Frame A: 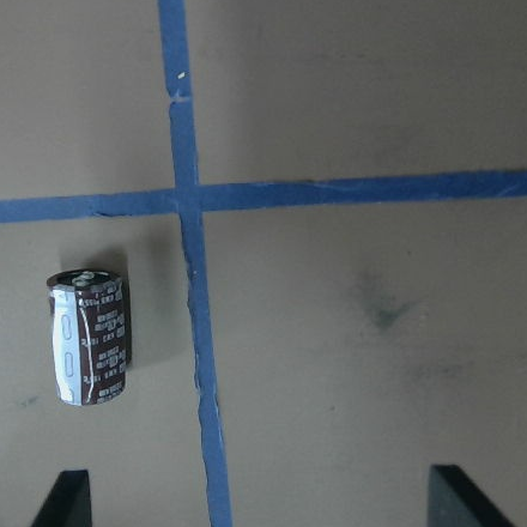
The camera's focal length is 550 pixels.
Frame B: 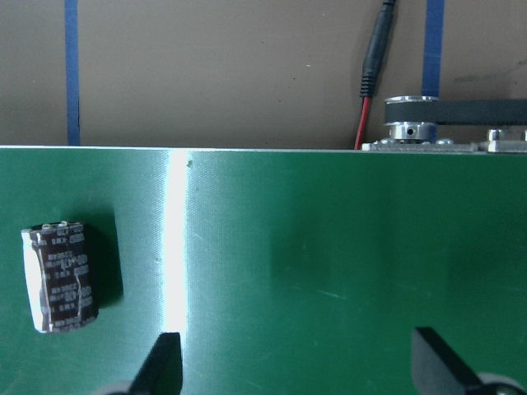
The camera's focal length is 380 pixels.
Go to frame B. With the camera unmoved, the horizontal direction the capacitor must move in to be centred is right.
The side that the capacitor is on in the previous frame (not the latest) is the left.
